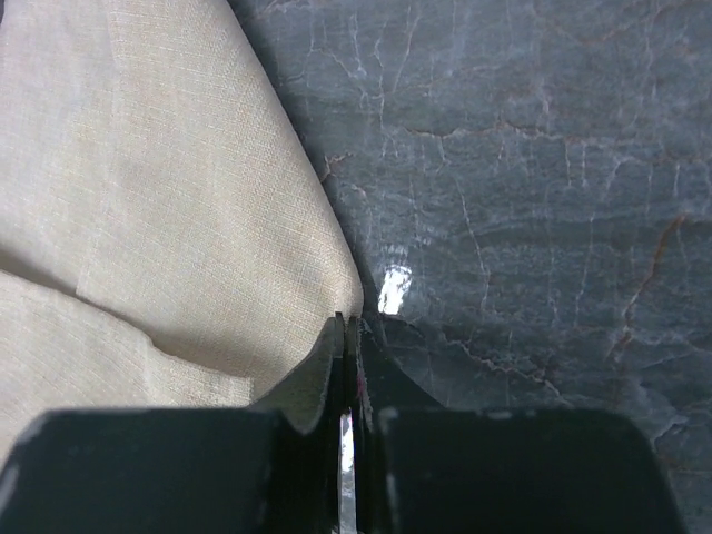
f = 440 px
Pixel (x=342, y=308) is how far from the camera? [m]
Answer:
That's 0.15 m.
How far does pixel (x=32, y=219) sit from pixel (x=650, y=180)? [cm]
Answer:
Roughly 30 cm.
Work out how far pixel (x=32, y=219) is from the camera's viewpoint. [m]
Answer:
About 0.25 m from the camera.
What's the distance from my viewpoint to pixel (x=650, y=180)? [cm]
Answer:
About 12 cm from the camera.
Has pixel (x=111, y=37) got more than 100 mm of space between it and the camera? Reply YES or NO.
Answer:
YES
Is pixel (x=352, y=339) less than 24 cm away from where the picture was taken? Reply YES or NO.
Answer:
YES
